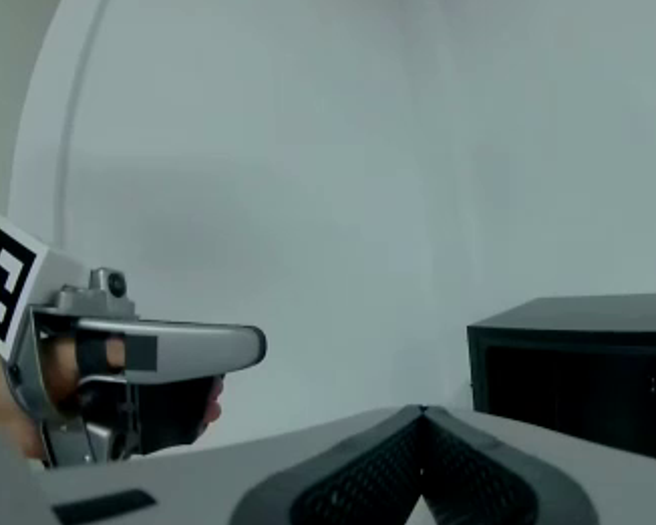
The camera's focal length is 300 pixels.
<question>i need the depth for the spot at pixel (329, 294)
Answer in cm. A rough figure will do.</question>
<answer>74 centimeters.</answer>
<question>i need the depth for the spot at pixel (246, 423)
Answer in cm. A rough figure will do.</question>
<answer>62 centimeters.</answer>
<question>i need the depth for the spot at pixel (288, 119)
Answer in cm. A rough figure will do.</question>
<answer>73 centimeters.</answer>
